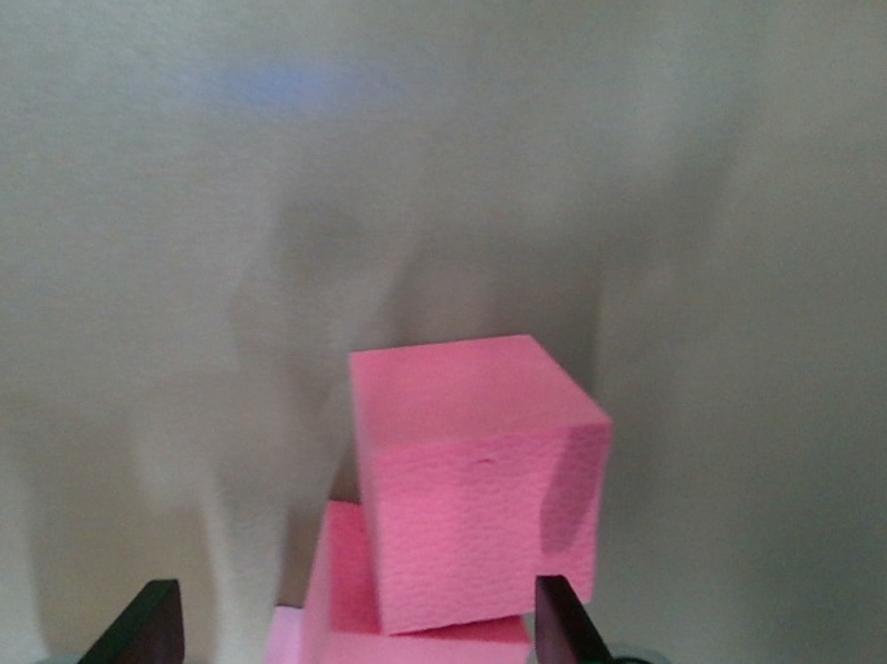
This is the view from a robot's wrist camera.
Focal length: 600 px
In the gripper's own coordinates, how far up or down is the pink block at pixel column 483, row 448 from its approach axis in cm? Reply in plain English.
A correction of 4.3 centimeters up.
Need depth of the pink block at pixel column 483, row 448 from the camera. [cm] Reply in plain English.
Looks like 14.1 centimeters.
can u tell if the pink block at pixel column 483, row 448 is left or right of gripper
Reply in plain English.
Looks like right.
